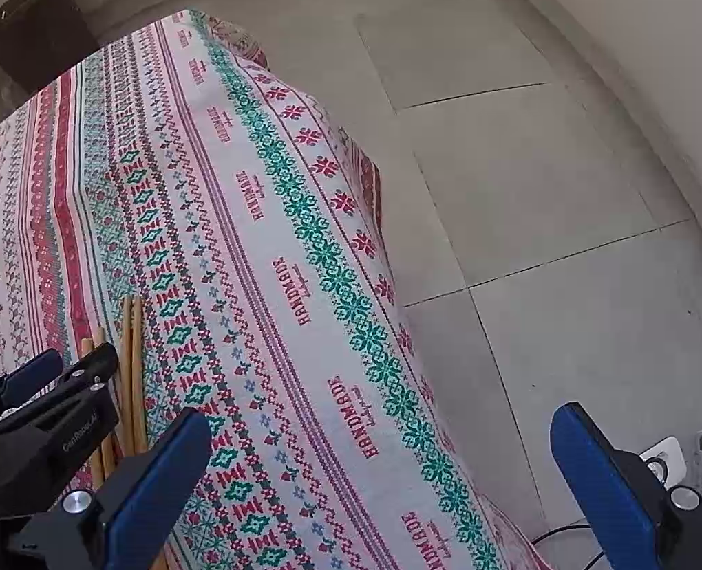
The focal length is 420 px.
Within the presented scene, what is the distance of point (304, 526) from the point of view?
0.566ft

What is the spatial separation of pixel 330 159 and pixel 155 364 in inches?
6.25

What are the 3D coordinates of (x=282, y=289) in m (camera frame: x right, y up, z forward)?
(-0.035, -0.002, 0.218)

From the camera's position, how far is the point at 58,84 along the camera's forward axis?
0.343m

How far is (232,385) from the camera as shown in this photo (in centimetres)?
20.3

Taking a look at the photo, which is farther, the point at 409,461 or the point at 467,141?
the point at 467,141

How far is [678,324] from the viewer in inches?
16.40

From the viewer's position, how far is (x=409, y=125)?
0.579m

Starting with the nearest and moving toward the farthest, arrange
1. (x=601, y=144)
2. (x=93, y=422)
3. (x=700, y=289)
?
1. (x=93, y=422)
2. (x=700, y=289)
3. (x=601, y=144)

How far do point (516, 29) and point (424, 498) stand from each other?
0.793 metres

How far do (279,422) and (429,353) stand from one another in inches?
11.39

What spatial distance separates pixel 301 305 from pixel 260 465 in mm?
82

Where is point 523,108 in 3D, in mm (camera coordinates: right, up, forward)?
(257, 271, 568)

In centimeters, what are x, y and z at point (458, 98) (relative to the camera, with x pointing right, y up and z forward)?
(15.9, 28.5, 58.9)

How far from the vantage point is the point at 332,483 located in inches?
6.98

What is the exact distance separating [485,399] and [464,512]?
10.96 inches

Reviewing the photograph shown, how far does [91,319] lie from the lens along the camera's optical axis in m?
0.233

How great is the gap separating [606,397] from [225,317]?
1.360 feet

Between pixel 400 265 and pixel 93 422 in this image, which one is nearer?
pixel 93 422

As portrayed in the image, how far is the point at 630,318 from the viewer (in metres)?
0.433

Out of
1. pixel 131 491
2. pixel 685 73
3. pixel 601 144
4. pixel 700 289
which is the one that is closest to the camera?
pixel 131 491

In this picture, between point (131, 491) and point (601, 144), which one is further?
point (601, 144)

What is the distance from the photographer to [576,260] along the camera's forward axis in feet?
1.541
